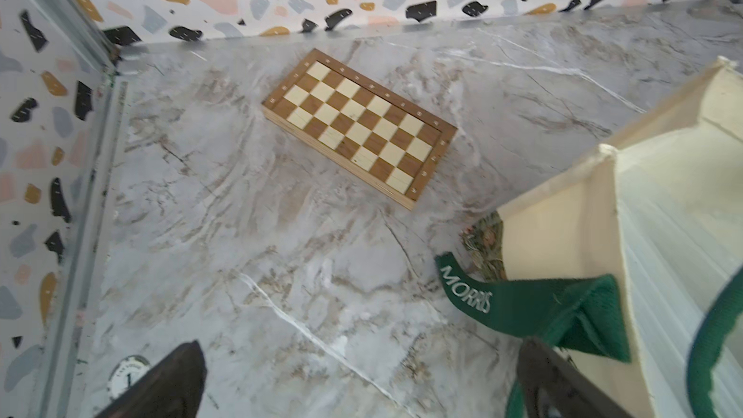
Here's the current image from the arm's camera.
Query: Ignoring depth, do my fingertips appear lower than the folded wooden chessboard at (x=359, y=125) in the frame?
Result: Yes.
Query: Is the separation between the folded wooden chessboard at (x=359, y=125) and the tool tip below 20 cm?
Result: No.
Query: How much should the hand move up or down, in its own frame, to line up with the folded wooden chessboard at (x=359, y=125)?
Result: 4.6 cm down.
